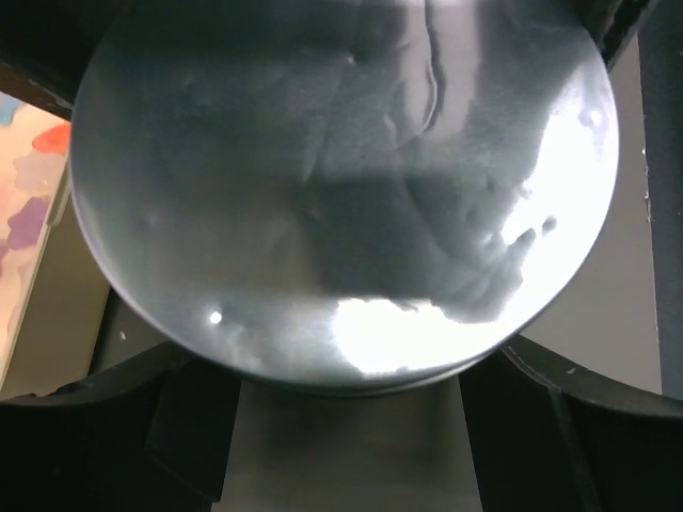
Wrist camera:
From the lens, the surface at <30, 24> is about 2.8 inches away.
By my estimate, the surface at <562, 203> is 2.4 inches from the camera.
Looking through the camera, the surface at <267, 255> is about 2.3 inches away.
The range from the camera to the surface at <410, 90> is 2.5 inches.
Measured in 3D, the distance from the surface at <84, 202> to the surface at <410, 90> is 2.0 inches.
The surface at <191, 45> lies at roughly 2.6 inches from the camera.
The actual distance between the surface at <30, 24> and the surface at <191, 45> is close to 1.2 inches.
